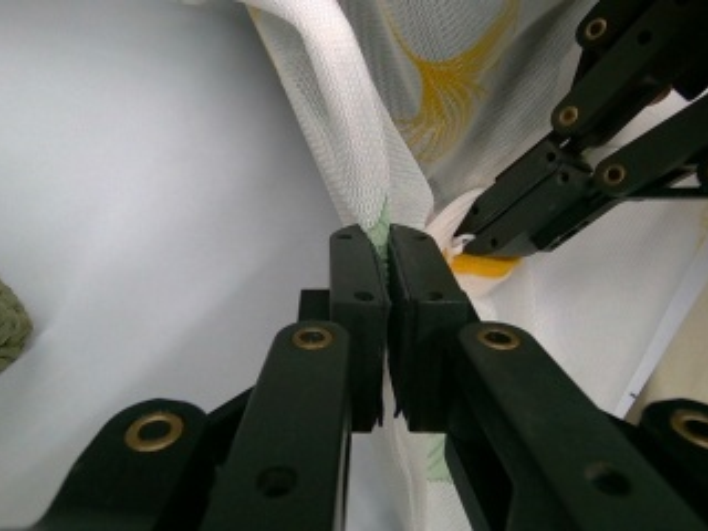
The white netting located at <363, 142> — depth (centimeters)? 10 cm from the camera.
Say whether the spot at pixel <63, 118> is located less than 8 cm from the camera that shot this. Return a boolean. false
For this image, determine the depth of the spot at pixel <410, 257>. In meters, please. About 0.09 m from the camera.
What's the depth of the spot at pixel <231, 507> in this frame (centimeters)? About 5 cm.
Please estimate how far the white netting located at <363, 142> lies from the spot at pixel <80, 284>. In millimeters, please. Straight line: 102 mm.
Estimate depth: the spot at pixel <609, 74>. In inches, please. The depth is 5 in.
